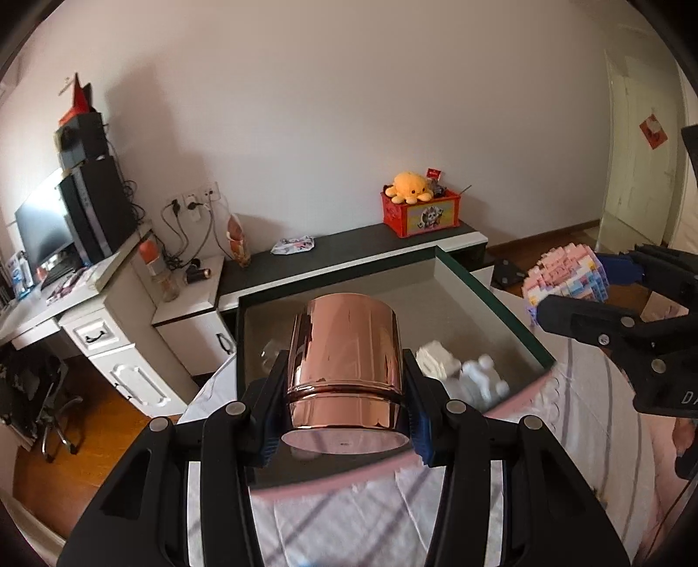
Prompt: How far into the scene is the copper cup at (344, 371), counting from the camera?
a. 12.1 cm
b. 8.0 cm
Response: b.

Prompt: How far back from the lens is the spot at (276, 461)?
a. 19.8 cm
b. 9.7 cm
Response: a.

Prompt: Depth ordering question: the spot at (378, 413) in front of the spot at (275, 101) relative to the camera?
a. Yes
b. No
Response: a.

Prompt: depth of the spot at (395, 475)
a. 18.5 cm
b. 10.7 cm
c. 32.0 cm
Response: a.

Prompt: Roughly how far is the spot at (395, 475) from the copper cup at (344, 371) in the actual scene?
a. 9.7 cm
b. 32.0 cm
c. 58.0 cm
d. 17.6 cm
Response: d.

